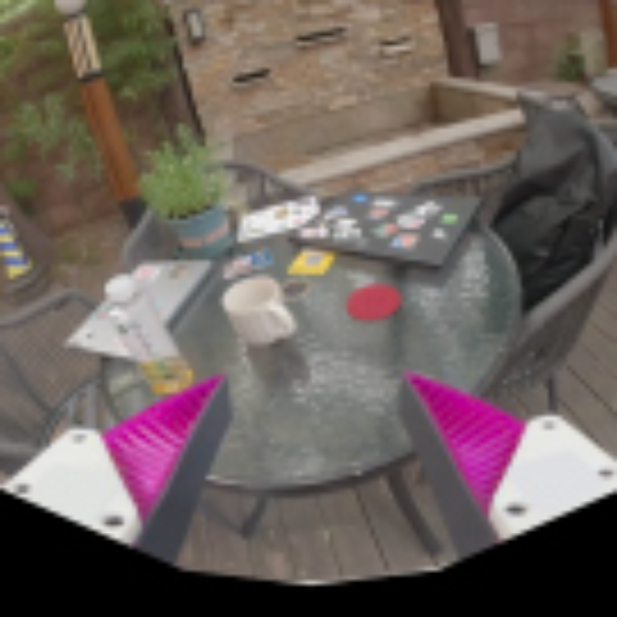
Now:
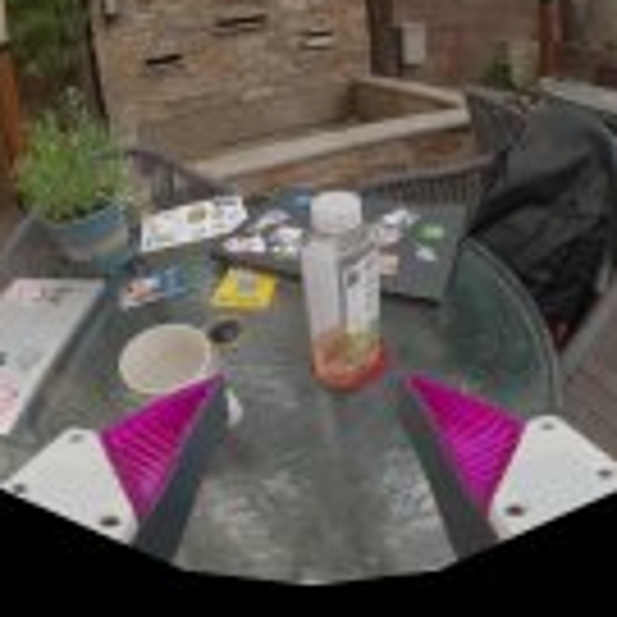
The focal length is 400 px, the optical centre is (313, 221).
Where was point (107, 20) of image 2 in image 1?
[193, 43]
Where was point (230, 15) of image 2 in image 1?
[310, 30]
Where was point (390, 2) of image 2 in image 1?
[459, 5]
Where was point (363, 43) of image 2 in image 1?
[439, 47]
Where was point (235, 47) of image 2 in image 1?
[318, 60]
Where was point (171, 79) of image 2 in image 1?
[261, 93]
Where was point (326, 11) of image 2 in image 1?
[400, 19]
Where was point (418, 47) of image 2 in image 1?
[492, 47]
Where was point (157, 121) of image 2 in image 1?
[251, 132]
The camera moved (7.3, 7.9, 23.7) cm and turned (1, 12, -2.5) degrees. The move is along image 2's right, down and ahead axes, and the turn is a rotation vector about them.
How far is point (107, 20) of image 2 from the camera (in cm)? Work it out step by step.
Match in image 1: (193, 43)
Lens distortion: too large to triangulate
Estimated depth: about 263.1 cm
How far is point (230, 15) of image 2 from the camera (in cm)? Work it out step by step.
Match in image 1: (310, 30)
Lens distortion: too large to triangulate
Estimated depth: about 306.2 cm
